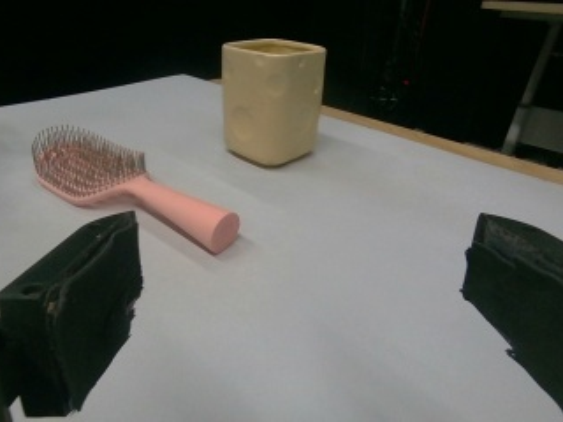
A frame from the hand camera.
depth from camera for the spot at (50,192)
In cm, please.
Looks like 32.7cm.

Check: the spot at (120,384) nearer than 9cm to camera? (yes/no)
No

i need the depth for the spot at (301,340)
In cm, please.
Maybe 20.8cm.

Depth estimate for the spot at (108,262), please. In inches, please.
I'd estimate 3.0in.

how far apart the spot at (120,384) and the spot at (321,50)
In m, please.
Best guess: 0.322m.

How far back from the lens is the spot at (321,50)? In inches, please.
The spot at (321,50) sits about 14.4in away.

